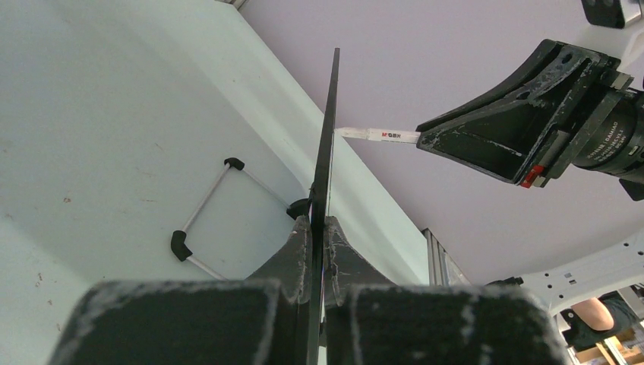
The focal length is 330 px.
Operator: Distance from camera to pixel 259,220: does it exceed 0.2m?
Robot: yes
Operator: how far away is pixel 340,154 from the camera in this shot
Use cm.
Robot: It's roughly 68.5cm from the lens.
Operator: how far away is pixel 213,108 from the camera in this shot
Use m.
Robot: The depth is 0.433m.
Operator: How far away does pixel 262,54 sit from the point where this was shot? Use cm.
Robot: Depth: 68.8cm.
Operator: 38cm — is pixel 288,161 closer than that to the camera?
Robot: no
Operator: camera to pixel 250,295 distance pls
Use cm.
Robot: About 3.4cm.
